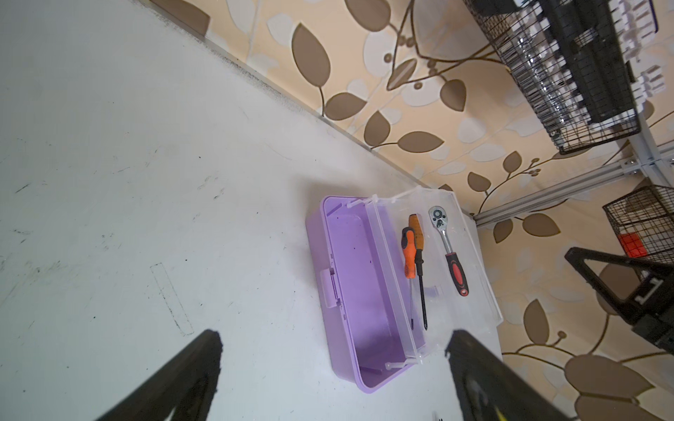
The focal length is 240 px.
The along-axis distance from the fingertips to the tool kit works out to 194 millimetres.
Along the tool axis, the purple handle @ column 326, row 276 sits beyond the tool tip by 193 millimetres.
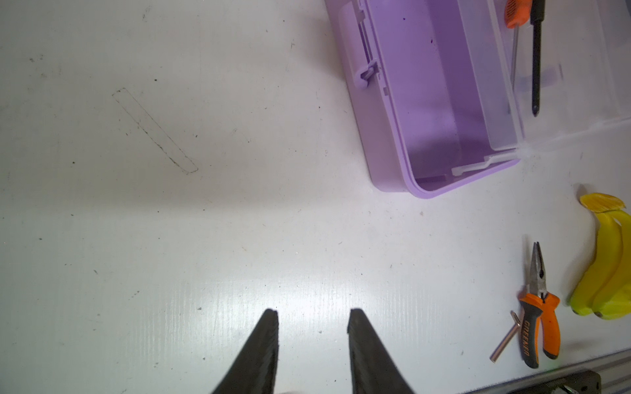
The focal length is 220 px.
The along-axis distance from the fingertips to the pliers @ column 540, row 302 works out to 146 millimetres.
